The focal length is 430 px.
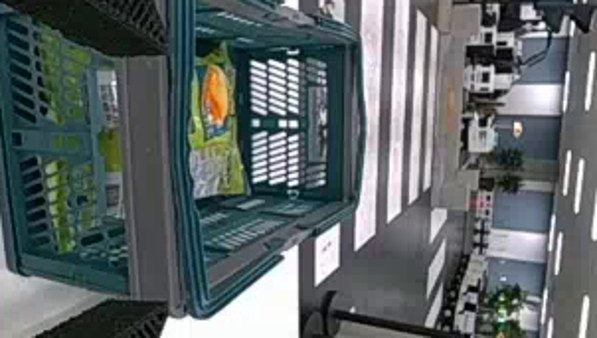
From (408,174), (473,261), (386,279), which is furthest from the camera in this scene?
(473,261)

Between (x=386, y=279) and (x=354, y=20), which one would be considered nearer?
(x=354, y=20)

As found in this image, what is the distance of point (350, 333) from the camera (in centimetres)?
326.0

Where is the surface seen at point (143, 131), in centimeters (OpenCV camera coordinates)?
(-8.3, -2.0, 23.9)

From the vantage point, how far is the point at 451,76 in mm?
6901

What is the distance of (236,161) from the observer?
48.8cm

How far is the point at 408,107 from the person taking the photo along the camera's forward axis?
4.66m

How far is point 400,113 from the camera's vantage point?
4.32 metres

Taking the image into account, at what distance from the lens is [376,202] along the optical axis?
3803mm

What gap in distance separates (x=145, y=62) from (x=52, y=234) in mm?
150

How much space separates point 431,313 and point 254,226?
8069 millimetres

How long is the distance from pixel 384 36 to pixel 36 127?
3.60 metres

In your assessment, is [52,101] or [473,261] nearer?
[52,101]

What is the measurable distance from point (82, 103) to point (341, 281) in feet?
9.96

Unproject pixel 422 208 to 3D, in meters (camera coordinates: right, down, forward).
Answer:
(1.749, 0.559, 5.931)

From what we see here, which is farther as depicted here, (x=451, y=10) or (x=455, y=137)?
(x=455, y=137)

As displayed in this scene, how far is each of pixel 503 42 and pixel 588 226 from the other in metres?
4.16

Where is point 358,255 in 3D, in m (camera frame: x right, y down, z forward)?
(0.503, 0.719, 3.500)

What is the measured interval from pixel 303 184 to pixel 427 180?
19.535 ft

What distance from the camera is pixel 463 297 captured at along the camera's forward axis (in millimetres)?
9384

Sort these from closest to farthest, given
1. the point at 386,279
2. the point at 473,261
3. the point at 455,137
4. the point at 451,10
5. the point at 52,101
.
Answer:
the point at 52,101 → the point at 386,279 → the point at 451,10 → the point at 455,137 → the point at 473,261

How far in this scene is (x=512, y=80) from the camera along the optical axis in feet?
29.98

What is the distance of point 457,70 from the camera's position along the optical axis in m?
7.24
